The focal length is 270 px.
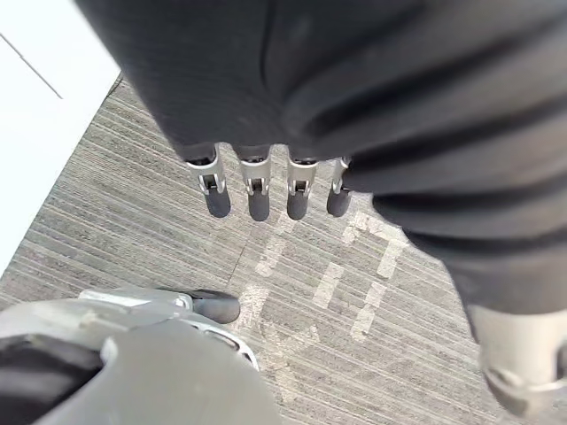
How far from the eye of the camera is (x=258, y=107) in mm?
72

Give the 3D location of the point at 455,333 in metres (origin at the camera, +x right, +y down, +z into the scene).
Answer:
(0.438, 0.300, 0.713)

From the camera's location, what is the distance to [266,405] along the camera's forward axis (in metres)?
0.200

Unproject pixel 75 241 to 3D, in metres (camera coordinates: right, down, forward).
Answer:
(-0.437, 0.042, 0.546)

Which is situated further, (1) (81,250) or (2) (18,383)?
(1) (81,250)

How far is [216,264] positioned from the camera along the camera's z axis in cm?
60.1

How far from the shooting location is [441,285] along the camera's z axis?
27.97 inches

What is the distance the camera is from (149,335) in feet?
0.550

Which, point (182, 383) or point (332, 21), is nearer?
point (332, 21)

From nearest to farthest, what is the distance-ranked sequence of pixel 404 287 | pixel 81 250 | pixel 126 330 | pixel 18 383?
pixel 18 383
pixel 126 330
pixel 81 250
pixel 404 287

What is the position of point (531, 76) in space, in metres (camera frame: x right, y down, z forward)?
(0.040, -0.024, 0.044)

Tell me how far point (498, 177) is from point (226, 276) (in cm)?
59.9

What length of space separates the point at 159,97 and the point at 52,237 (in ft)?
2.126

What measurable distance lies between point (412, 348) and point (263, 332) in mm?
387

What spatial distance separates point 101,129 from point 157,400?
0.622 metres

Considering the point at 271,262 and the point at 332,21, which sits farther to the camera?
the point at 271,262

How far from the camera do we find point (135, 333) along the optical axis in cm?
16.4

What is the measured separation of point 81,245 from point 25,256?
10.5cm

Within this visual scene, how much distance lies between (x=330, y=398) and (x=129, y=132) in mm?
760

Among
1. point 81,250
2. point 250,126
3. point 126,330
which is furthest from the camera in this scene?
point 81,250

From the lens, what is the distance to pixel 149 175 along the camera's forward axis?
579mm

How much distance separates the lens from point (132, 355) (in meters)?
0.144

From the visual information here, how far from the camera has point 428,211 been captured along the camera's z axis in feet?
0.206
